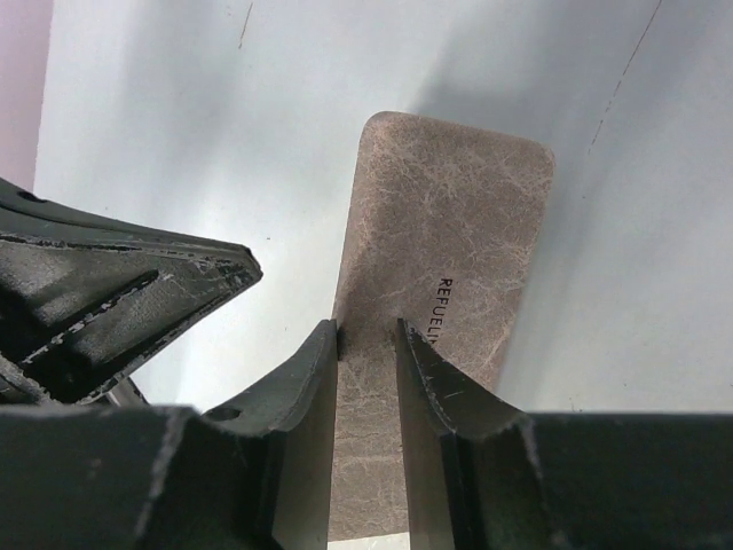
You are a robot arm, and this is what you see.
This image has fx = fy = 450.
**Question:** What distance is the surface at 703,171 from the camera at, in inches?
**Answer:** The surface at 703,171 lies at roughly 6.1 inches from the camera.

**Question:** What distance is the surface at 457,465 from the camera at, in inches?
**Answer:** The surface at 457,465 lies at roughly 2.0 inches from the camera.

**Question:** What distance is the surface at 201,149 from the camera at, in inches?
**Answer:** The surface at 201,149 lies at roughly 12.3 inches from the camera.

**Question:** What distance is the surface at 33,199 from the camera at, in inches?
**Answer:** The surface at 33,199 lies at roughly 6.0 inches from the camera.

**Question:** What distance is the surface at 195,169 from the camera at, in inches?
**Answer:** The surface at 195,169 lies at roughly 12.6 inches from the camera.

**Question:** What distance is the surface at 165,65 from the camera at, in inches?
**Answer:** The surface at 165,65 lies at roughly 12.7 inches from the camera.

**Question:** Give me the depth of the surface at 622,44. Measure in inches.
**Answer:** From where the picture was taken, the surface at 622,44 is about 6.4 inches away.

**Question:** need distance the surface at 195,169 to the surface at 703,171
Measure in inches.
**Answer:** The direct distance between the surface at 195,169 and the surface at 703,171 works out to 11.6 inches.

